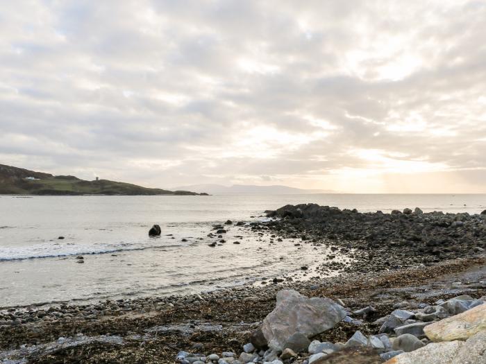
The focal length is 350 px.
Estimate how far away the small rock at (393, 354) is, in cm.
491.8
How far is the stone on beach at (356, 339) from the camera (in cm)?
553.5
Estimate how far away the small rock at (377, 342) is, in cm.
554.7
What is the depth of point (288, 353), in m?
6.07
